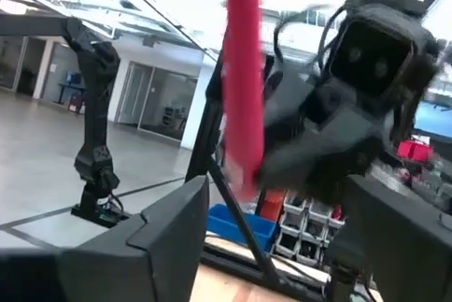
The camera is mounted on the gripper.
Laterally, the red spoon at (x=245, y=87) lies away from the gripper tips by 0.011 m left.
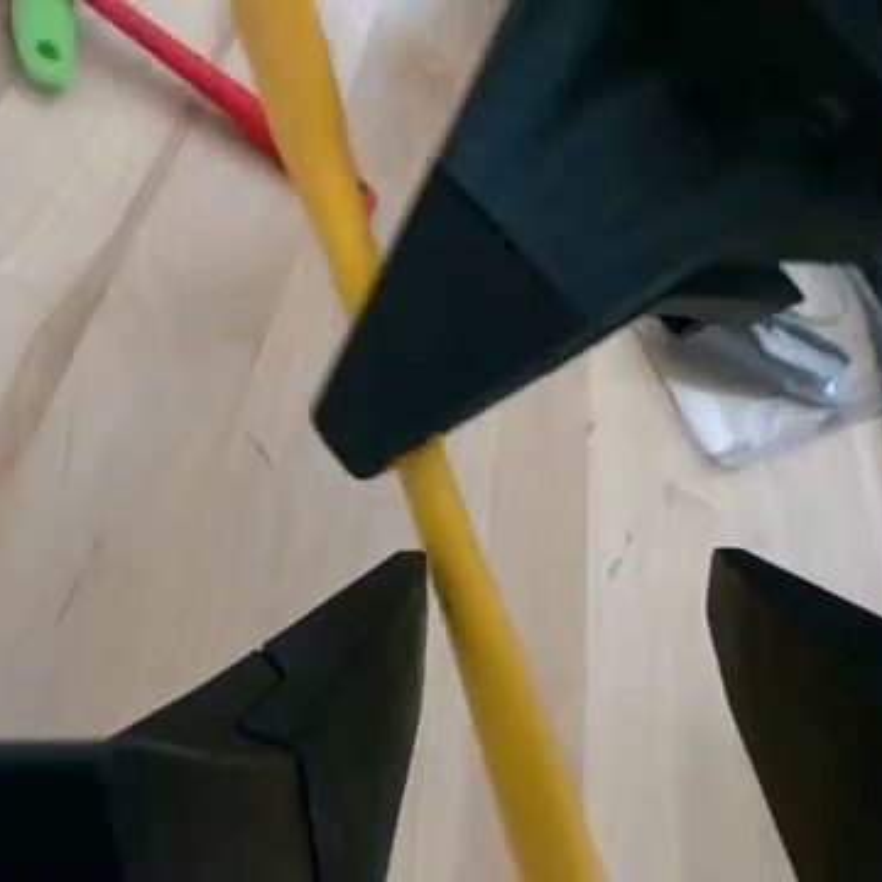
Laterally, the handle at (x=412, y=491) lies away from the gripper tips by 0.021 m left.
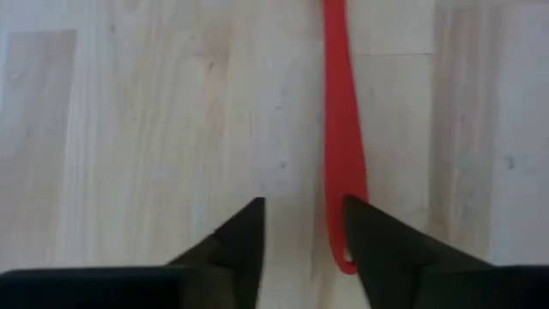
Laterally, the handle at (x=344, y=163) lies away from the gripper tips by 0.019 m right.
